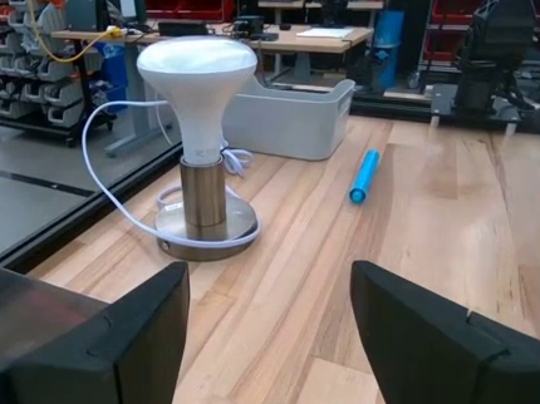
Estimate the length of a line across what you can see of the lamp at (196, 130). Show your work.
True size ≈ 18.5 cm
Endpoints: (196, 38), (198, 260)
Apparent size = √((198 − 196)² + (260 − 38)²) = 222 px
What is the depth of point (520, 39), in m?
0.563
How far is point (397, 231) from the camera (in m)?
0.399
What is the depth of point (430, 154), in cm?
56.4
